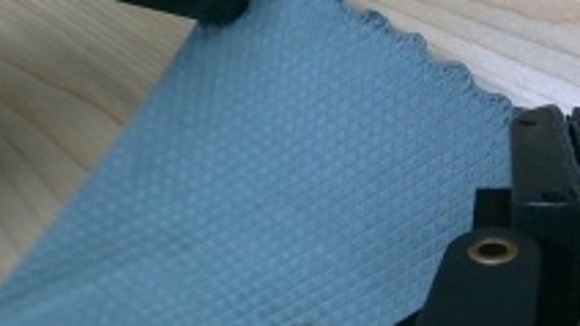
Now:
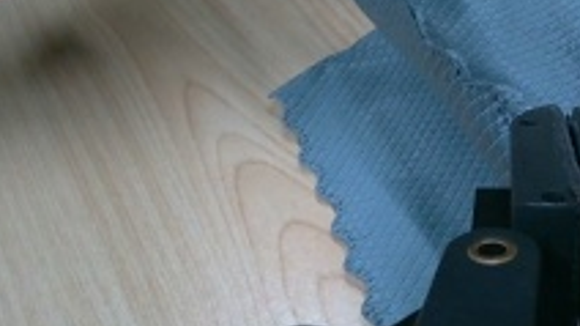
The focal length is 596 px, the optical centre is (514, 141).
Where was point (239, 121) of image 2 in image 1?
out of view
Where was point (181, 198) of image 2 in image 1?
out of view
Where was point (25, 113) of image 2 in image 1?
out of view
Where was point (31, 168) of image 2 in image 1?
out of view
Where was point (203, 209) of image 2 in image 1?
out of view
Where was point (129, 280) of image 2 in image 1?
out of view
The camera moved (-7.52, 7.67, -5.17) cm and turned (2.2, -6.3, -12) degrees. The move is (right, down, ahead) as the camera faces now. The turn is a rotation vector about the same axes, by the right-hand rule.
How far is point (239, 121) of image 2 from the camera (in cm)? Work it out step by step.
Same point in image 1: out of view, so can't triangulate
Estimated depth ≈ 19.4 cm
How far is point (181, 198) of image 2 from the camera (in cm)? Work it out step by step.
Same point in image 1: out of view, so can't triangulate
Estimated depth ≈ 18.2 cm
